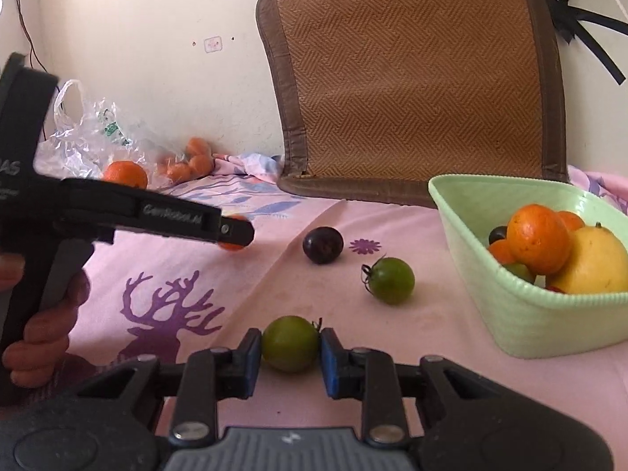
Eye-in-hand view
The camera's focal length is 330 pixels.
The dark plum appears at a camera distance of 238 mm.
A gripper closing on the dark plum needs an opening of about 29 mm.
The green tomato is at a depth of 134 mm.
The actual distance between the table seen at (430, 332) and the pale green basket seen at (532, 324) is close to 63 mm.
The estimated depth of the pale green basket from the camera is 114 mm.
